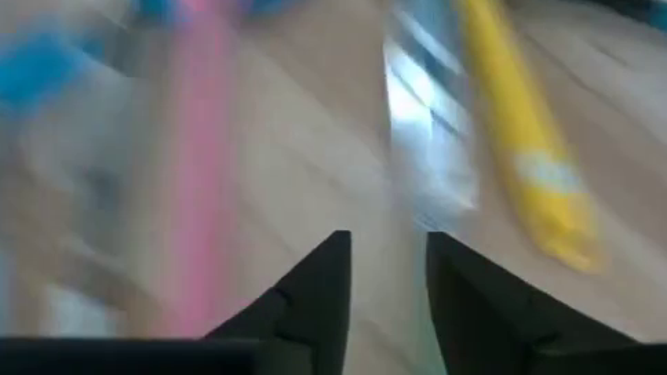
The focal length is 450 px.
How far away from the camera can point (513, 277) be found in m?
0.078

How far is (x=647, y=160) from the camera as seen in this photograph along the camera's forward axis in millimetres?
163

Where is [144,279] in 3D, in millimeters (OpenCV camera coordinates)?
(-64, 31, 156)

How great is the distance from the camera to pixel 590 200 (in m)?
0.161

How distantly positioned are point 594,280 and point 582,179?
36 millimetres

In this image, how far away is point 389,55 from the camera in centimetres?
16.9

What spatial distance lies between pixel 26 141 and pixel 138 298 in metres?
0.070

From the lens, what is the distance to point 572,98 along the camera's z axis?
16.7cm

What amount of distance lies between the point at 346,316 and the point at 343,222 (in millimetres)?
68

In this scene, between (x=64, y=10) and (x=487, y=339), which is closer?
(x=487, y=339)

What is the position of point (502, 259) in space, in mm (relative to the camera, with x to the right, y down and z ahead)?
(60, 25, 158)

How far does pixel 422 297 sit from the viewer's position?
0.155 m

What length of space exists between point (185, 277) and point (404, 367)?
3.11 inches

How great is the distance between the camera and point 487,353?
70 mm

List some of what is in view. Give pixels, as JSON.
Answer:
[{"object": "clear-handled utensil", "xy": [419, 130]}]

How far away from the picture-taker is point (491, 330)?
0.068 meters

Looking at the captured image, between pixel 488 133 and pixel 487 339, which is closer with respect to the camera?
pixel 487 339

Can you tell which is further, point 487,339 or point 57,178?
point 57,178
